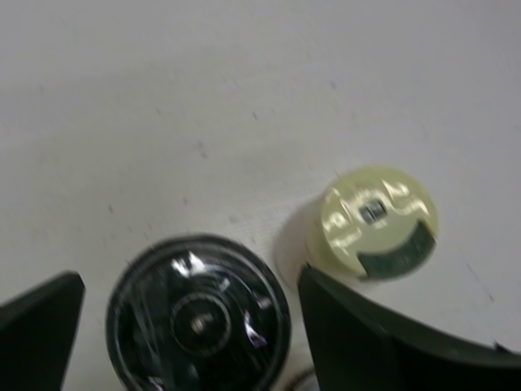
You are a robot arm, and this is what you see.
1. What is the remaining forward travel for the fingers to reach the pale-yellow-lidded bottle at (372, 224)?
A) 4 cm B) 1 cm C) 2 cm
C)
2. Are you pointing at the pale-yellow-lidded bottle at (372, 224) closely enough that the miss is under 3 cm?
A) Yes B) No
B)
